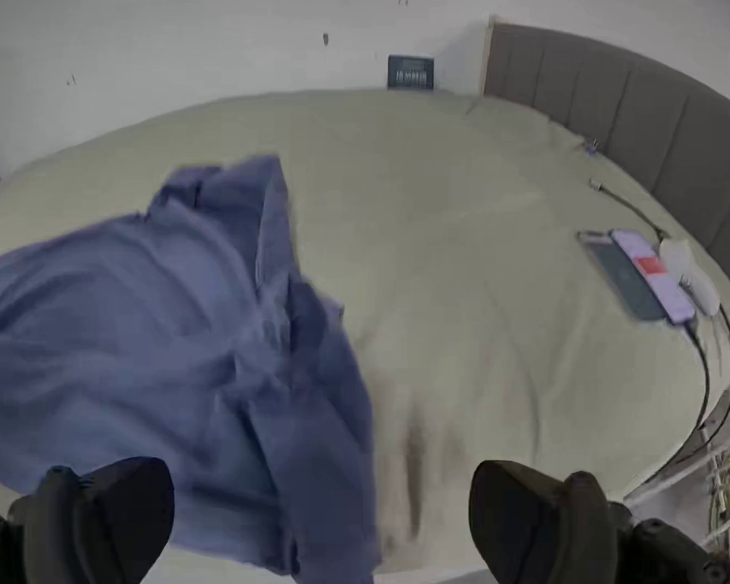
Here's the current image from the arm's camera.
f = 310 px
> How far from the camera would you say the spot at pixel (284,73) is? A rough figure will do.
Around 90 centimeters.
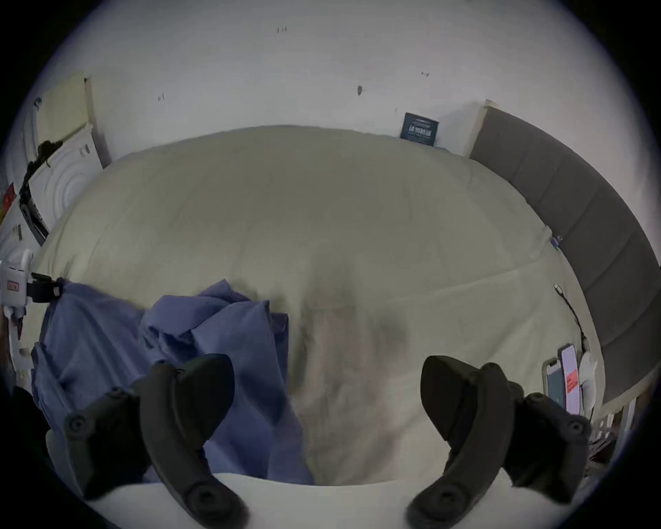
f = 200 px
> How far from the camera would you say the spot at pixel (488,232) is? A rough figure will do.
Around 28 centimeters.
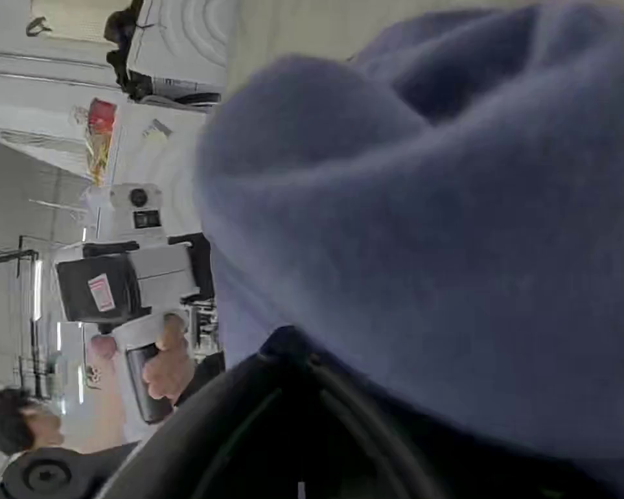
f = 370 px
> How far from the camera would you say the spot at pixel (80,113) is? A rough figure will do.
Around 103 centimeters.
